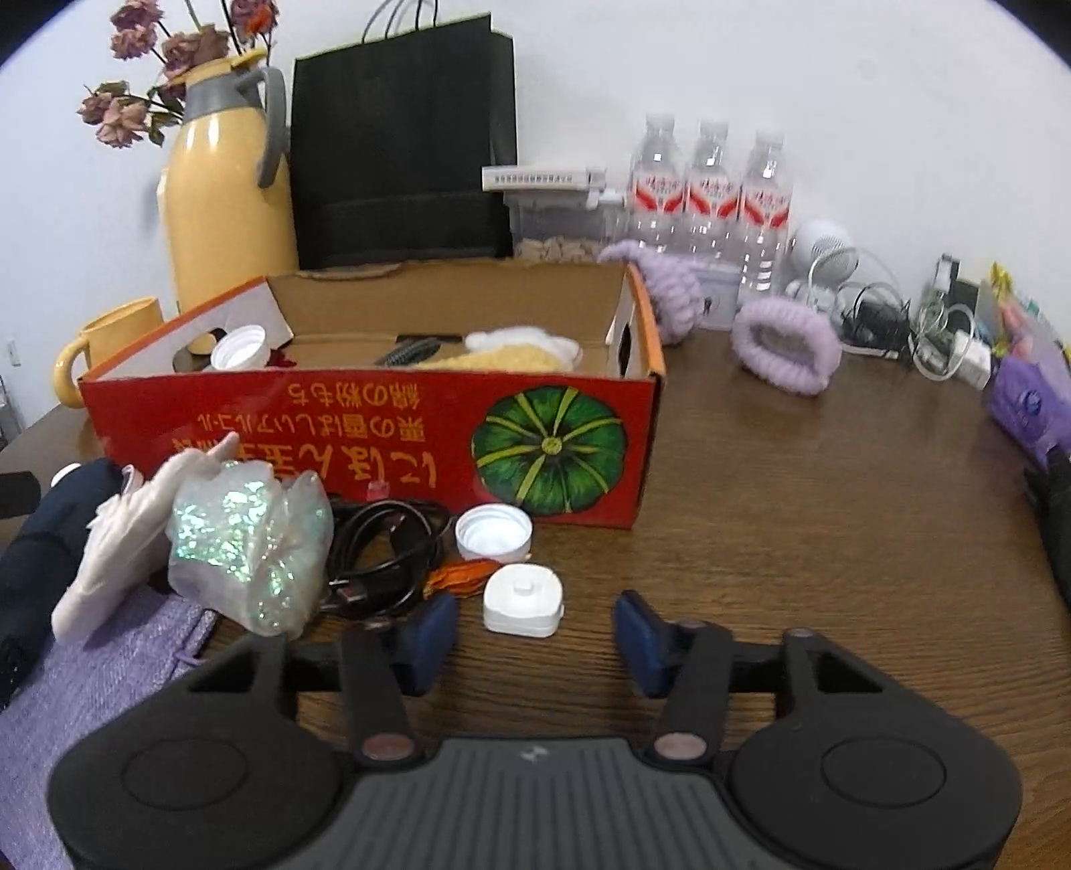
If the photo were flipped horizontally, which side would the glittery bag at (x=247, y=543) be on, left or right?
Right
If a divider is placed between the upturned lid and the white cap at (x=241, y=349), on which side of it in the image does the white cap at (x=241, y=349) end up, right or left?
Left
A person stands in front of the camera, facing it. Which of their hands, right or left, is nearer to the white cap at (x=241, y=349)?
Right
